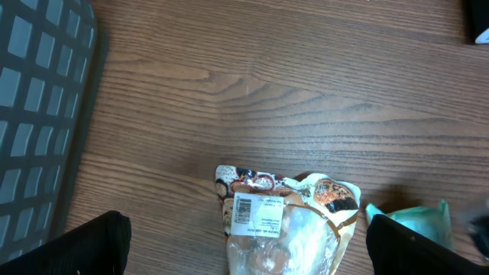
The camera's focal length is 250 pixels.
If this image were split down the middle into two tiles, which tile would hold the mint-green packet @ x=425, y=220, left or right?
right
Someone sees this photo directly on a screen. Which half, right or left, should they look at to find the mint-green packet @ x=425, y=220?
right
